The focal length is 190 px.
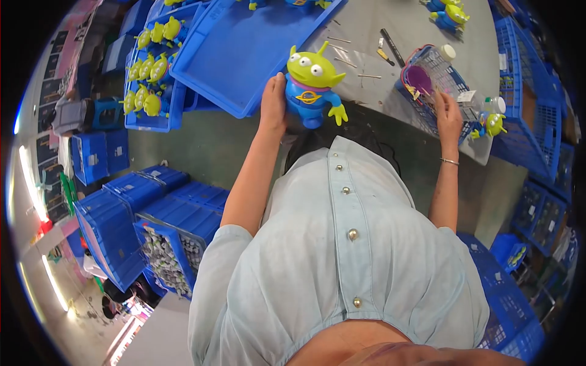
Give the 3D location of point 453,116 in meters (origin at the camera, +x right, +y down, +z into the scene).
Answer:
(0.325, -0.152, 0.294)

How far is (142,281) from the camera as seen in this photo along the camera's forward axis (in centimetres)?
142.8

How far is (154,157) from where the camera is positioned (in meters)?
1.46

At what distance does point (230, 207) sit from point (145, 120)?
734 millimetres

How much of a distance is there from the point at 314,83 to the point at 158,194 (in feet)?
4.51

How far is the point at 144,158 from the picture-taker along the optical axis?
58.80 inches

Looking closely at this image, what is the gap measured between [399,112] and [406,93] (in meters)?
0.07

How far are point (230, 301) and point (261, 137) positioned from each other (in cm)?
27.4

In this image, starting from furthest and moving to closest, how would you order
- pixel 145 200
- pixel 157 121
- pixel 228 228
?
pixel 145 200, pixel 157 121, pixel 228 228

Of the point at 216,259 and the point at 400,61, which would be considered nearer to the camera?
the point at 216,259

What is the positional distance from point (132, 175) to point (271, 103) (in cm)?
155.1

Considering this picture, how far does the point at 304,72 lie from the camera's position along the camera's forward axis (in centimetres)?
25.9

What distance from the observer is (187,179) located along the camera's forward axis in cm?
136.2

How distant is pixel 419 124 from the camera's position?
489 mm

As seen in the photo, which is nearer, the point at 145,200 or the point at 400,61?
the point at 400,61

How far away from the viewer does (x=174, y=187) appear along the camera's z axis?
1.23 m

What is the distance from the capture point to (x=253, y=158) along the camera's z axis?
334mm

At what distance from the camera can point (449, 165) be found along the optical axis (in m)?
0.32

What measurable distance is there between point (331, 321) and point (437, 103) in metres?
0.43

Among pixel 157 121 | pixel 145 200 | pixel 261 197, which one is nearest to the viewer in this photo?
pixel 261 197

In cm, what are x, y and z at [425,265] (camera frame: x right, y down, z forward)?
(11.4, 7.5, 13.9)

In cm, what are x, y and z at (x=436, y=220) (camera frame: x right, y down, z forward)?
(28.2, 7.3, 32.7)
